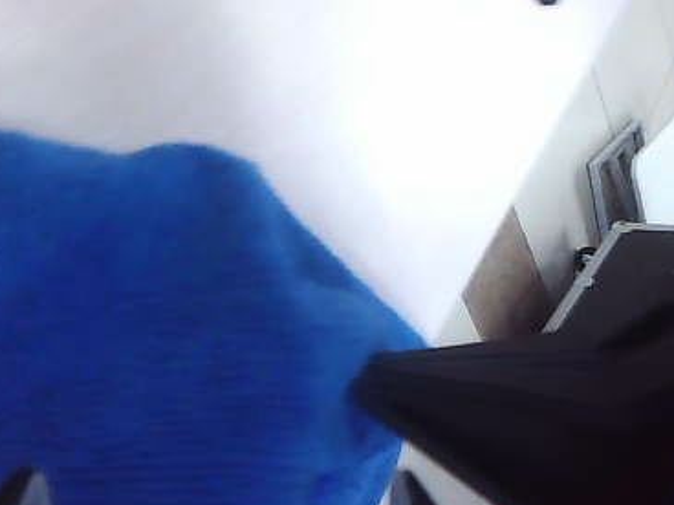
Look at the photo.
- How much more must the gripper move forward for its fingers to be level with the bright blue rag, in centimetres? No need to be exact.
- 8 centimetres
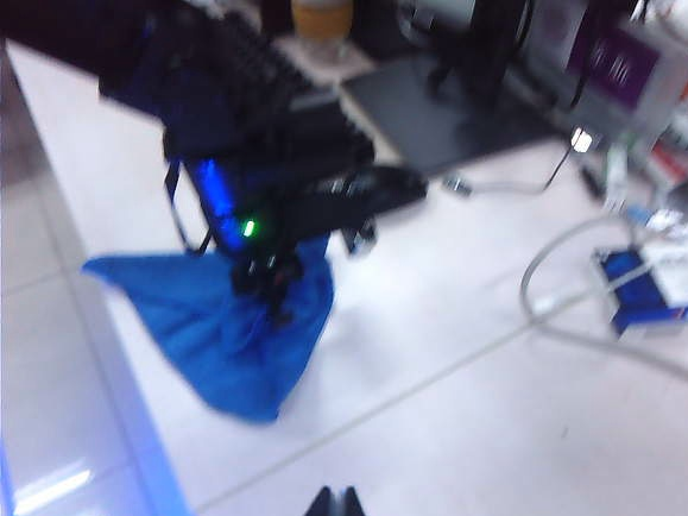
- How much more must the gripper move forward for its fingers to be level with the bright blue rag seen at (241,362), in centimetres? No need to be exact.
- 30 centimetres
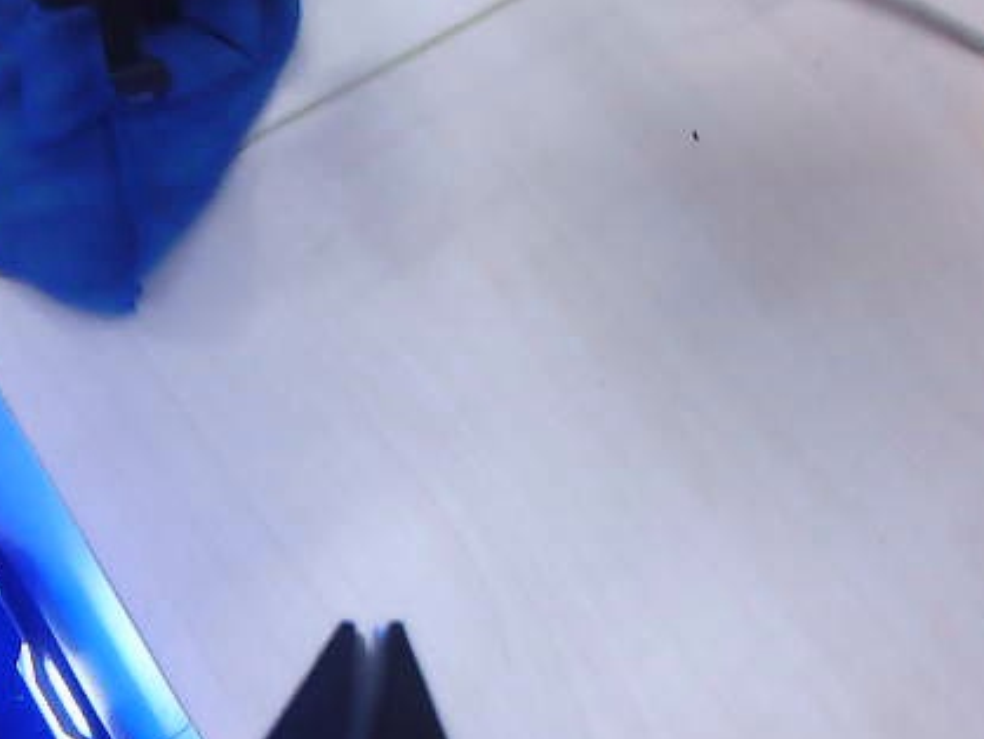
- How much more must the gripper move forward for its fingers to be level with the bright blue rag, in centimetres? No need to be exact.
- 29 centimetres
